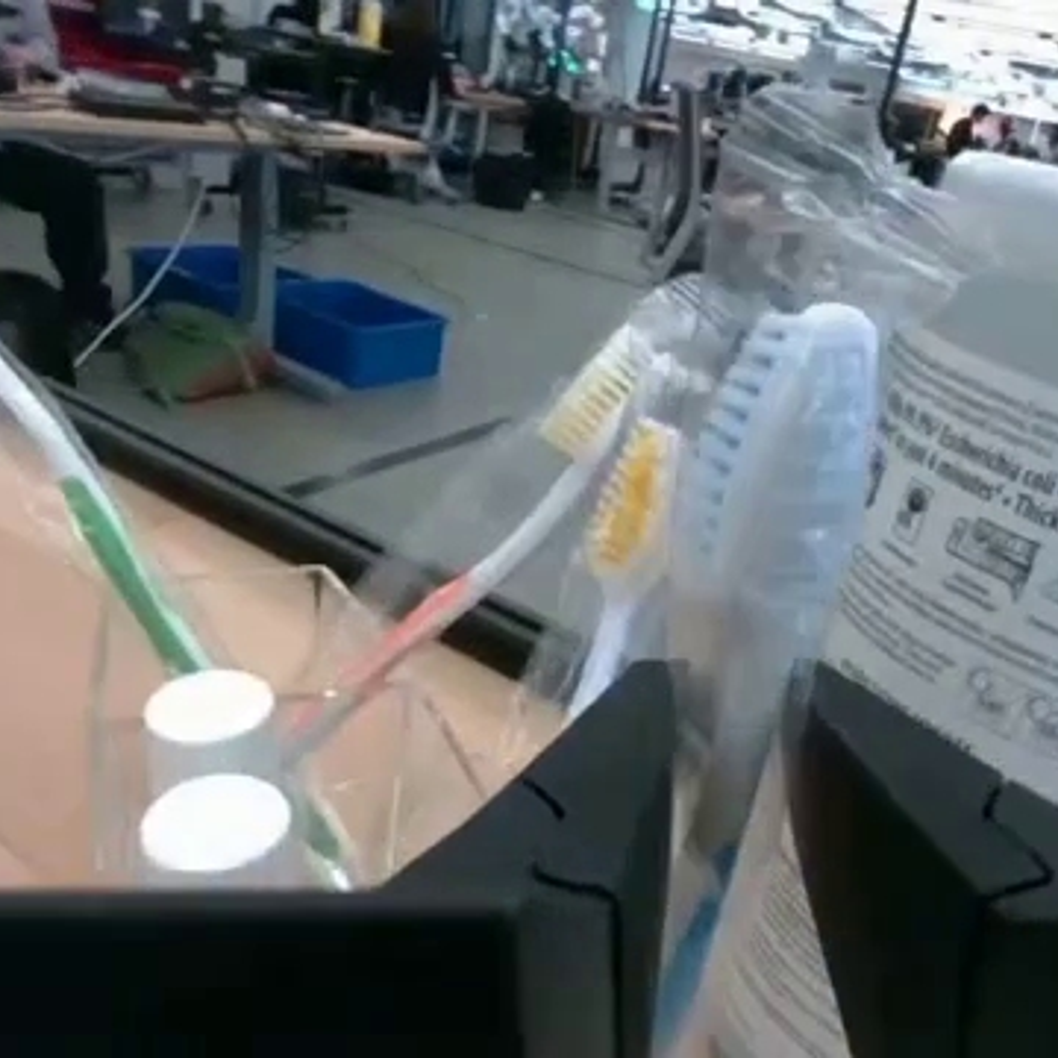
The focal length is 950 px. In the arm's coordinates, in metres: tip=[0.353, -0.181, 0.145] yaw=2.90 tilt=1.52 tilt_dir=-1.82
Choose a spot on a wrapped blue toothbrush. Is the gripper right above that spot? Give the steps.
Wrapped blue toothbrush: at (774, 442)
Spot straight below the gripper: (724, 695)
Offset right in the picture ≈ -0.001 m
Offset up in the picture ≈ -0.002 m
Picture right, in the arm's axes = (cos(yaw), sin(yaw)) = (cos(2.90), sin(2.90)) = (-0.971, 0.239)
Picture up, in the arm's axes = (-sin(yaw), cos(yaw)) = (-0.239, -0.971)
Move = offset right · picture right + offset up · picture up = -0.001 · (-0.971, 0.239) + (-0.002) · (-0.239, -0.971) = (0.001, 0.002) m
Goal = tip + move = (0.353, -0.181) + (0.001, 0.002) = (0.354, -0.179) m
Length of the move = √(0.001² + 0.002²) = 0.002 m
Lined up (within 0.02 m)? 0.002 < 0.02, so yes
